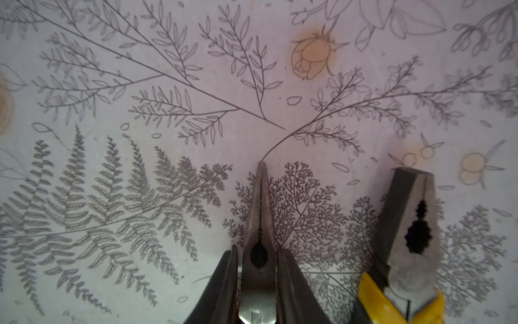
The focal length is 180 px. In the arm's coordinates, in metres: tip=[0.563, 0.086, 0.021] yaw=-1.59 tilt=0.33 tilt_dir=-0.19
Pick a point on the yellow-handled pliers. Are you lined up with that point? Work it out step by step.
Yellow-handled pliers: pixel (400, 296)
Where the gripper would land: (256, 263)
Error right in the image ≈ 0.064 m
Error up in the image ≈ -0.006 m
Image right, in the arm's axes = (cos(yaw), sin(yaw)) = (cos(-1.59), sin(-1.59)) = (-0.019, -1.000)
Image up, in the arm's axes = (-sin(yaw), cos(yaw)) = (1.000, -0.019)
Move = error right * image right + error up * image up = 0.064 * (-0.019, -1.000) + (-0.006) * (1.000, -0.019) = (-0.007, -0.064) m
New position = tip + move = (0.563, 0.086) + (-0.007, -0.064) = (0.556, 0.022) m
Length of the move = sqrt((-0.007)^2 + (-0.064)^2) = 0.064 m
Lined up (within 0.02 m)? 0.064 >= 0.02, so no
